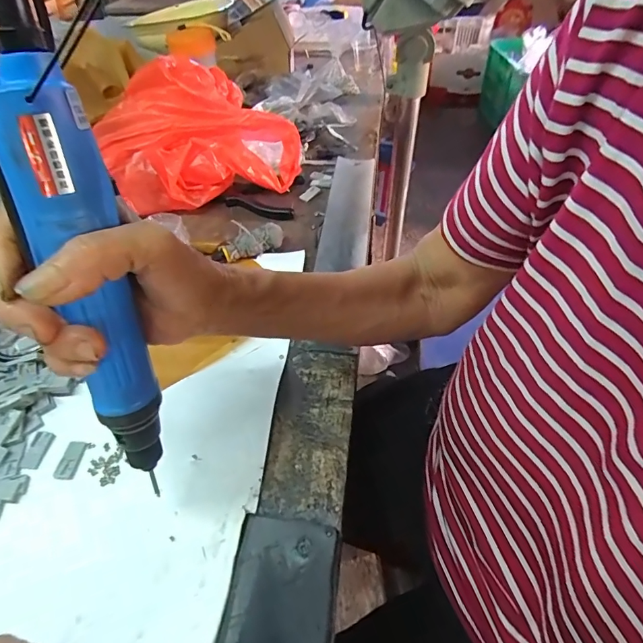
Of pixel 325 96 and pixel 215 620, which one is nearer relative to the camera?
pixel 215 620

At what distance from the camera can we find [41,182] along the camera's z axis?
161mm

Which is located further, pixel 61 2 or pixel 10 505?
pixel 61 2

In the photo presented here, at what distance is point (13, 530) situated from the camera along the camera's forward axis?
0.969 feet

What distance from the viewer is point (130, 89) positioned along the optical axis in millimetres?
580

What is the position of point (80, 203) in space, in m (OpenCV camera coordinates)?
(-0.099, -0.049, 0.171)

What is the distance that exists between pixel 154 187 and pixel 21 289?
40.6 cm

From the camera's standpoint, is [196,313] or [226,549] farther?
[226,549]

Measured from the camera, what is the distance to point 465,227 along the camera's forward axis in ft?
0.93

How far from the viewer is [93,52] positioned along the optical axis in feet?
2.28

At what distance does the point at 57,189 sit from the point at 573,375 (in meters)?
0.25

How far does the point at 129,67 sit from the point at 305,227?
53.5 cm

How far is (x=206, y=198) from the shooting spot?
53.1 cm

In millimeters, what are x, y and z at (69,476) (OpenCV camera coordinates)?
(-186, 113, 318)

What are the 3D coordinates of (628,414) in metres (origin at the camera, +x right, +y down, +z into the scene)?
(0.133, 0.040, 0.202)

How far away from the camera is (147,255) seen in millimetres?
184

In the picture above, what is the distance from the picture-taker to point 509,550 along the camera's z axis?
0.924 feet

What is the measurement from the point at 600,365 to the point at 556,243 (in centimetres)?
6.1

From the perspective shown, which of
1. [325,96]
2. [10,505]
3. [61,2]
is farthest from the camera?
[61,2]

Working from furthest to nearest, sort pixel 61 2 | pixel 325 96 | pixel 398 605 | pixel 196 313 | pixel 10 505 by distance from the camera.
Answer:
pixel 61 2 > pixel 325 96 > pixel 398 605 > pixel 10 505 > pixel 196 313

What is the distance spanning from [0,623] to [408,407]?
0.34 m

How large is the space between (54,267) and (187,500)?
0.20 metres

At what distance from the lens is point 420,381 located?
46.9 centimetres
